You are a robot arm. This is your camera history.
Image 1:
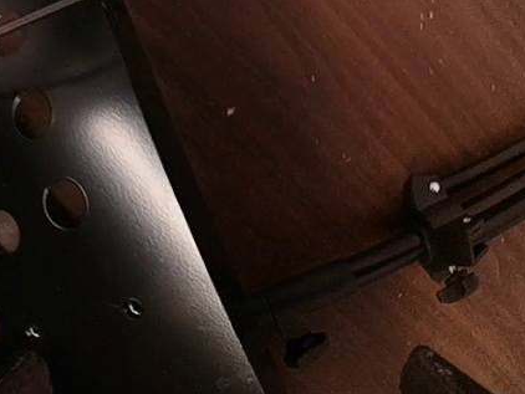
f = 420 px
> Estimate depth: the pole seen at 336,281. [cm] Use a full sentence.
The distance from the camera to the pole seen at 336,281 is 21.2cm.
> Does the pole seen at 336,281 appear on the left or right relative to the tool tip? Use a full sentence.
To center on the pole seen at 336,281, the arm must translate right.
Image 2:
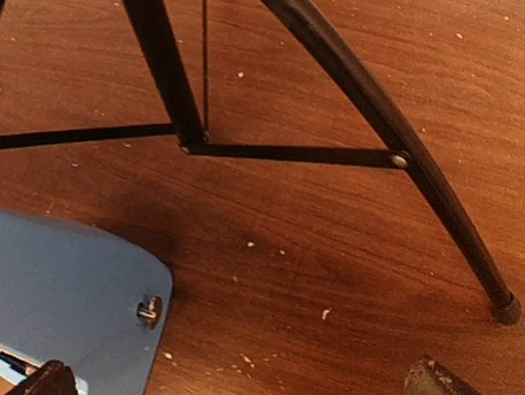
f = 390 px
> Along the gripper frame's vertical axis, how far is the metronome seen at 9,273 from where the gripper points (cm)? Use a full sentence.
In tool coordinates, the vertical delta from the gripper's pointing axis to the metronome seen at 9,273 is 0.8cm up.
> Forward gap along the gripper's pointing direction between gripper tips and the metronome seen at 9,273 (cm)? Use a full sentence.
Measured along the approach axis, the fingertips are short of the metronome seen at 9,273 by 3.4cm.
